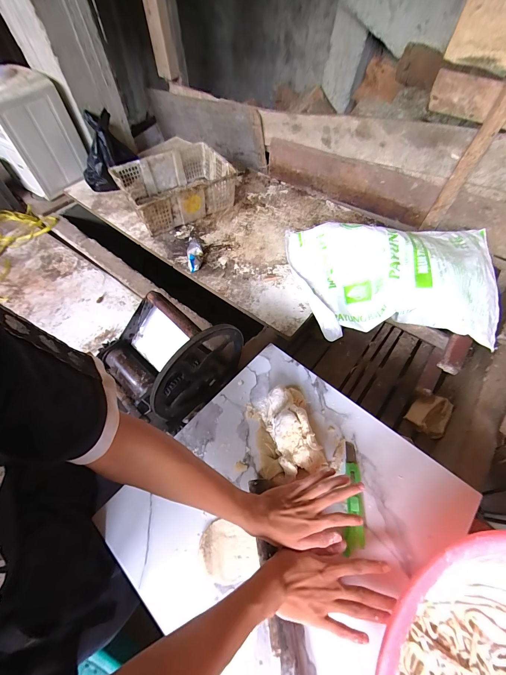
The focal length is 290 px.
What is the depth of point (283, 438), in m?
0.511
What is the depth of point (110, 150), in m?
1.183
